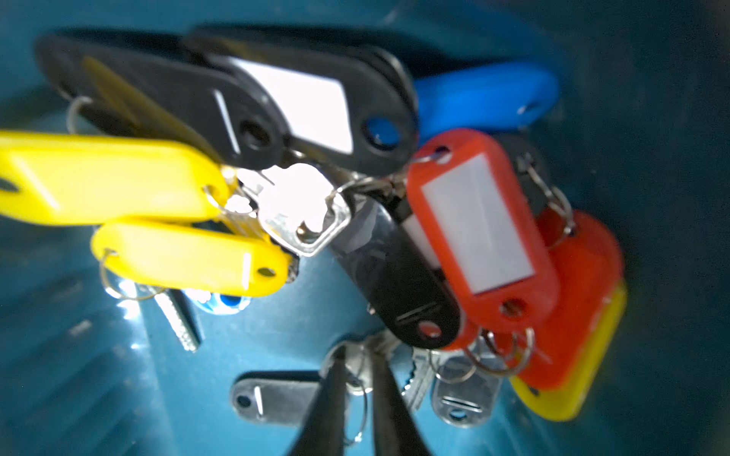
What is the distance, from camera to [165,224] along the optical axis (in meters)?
0.063

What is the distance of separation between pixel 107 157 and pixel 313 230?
47 millimetres

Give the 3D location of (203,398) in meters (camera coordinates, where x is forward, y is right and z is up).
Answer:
(0.106, -0.065, -0.066)

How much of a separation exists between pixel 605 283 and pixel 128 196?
0.355ft

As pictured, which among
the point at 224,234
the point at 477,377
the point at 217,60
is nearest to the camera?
the point at 217,60

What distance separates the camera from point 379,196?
6.3 cm

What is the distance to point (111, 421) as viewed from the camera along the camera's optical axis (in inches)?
3.91

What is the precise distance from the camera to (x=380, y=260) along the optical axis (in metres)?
0.066

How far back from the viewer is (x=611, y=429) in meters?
0.060

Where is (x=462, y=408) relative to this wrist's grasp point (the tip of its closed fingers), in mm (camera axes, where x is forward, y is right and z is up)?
(0, 38, -13)

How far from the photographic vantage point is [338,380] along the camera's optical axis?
8.1cm

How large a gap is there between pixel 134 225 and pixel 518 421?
0.126 m

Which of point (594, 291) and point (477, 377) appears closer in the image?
point (594, 291)

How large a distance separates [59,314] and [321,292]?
0.254 ft

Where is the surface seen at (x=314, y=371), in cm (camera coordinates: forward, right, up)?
(9.9, -1.7, -5.2)

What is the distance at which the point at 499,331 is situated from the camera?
64 mm

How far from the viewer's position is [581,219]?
5.7cm

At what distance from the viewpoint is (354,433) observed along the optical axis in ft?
0.354

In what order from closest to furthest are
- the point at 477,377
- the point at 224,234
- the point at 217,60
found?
the point at 217,60, the point at 224,234, the point at 477,377

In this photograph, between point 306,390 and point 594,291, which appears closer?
point 594,291

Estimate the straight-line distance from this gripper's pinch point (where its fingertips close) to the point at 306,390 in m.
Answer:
0.023

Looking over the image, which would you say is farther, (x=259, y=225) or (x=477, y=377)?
(x=477, y=377)

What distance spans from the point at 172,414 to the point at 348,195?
123 mm

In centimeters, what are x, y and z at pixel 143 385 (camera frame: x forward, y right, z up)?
(10.3, -8.7, -6.0)

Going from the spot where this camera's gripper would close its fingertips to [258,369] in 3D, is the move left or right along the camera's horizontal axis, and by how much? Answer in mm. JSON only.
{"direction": "left", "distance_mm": 40}

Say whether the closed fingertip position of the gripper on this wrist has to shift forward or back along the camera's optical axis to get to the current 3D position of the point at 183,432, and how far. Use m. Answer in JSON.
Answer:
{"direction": "forward", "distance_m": 0.020}

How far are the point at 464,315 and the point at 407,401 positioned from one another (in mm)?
51
